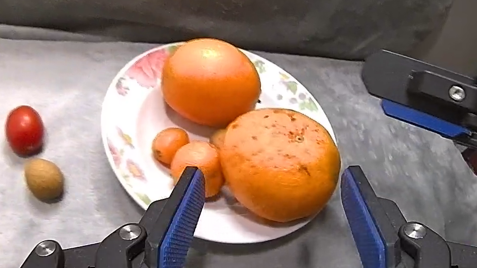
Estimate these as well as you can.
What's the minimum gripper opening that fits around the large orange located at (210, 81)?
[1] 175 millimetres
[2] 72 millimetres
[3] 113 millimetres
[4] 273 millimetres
2
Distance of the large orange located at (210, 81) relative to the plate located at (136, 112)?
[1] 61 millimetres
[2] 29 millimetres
1
